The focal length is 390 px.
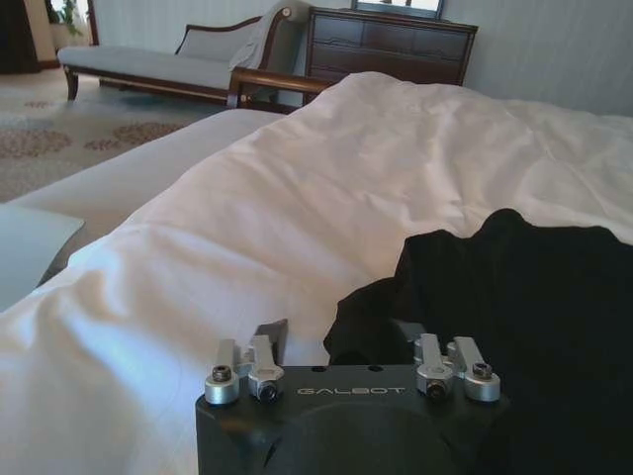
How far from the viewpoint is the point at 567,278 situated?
30.3cm

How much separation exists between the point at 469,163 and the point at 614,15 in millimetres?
3121

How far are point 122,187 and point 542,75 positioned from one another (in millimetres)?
3184

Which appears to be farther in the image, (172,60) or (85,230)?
(172,60)

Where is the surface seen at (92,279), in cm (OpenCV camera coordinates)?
(-12.7, 2.1, 21.9)

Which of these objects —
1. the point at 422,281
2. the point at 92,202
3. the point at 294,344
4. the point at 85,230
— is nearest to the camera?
the point at 294,344

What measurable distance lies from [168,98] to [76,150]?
1437mm

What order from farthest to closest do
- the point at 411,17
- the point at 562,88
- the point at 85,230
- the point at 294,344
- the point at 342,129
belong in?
the point at 562,88
the point at 411,17
the point at 342,129
the point at 85,230
the point at 294,344

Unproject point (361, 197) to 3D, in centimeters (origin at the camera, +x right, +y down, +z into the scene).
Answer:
(4.7, -4.7, 41.2)

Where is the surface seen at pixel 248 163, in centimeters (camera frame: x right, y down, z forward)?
(-6.8, -7.8, 38.6)

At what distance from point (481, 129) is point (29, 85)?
383.6 cm

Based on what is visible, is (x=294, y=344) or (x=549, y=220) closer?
(x=294, y=344)

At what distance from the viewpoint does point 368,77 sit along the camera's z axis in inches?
50.24

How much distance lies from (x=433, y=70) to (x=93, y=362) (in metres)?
2.881

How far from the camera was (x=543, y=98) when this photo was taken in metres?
2.966

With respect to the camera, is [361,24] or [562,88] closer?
[361,24]

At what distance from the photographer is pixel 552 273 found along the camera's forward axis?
1.006ft

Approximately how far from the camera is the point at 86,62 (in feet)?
9.410

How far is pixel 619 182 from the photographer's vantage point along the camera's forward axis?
22.38 inches

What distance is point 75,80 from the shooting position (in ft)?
9.856

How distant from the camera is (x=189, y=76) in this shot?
2760 millimetres

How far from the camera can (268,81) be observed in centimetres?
152.5

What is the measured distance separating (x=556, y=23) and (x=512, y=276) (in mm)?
3296
